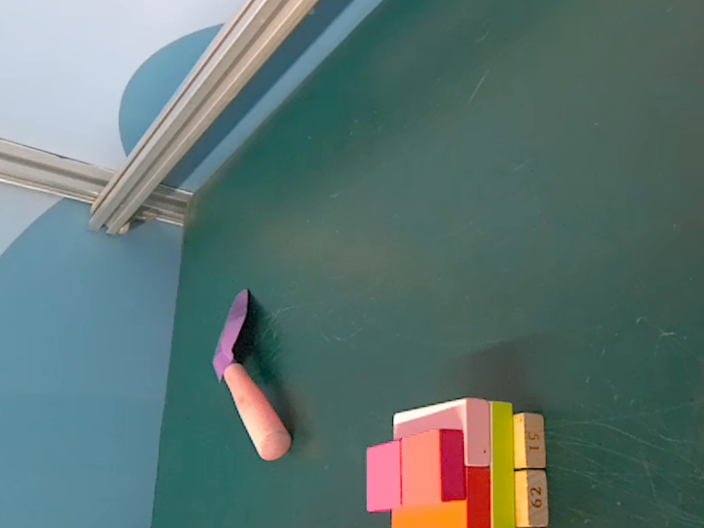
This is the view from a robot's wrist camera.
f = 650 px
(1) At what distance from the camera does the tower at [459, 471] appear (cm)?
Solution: About 29.2 cm.
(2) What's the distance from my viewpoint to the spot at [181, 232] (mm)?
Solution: About 942 mm.
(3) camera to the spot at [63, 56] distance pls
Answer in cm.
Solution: About 71.7 cm.
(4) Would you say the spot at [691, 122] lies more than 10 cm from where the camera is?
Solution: Yes.
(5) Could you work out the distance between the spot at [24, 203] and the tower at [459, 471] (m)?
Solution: About 0.738 m.
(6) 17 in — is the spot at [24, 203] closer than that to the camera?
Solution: No.
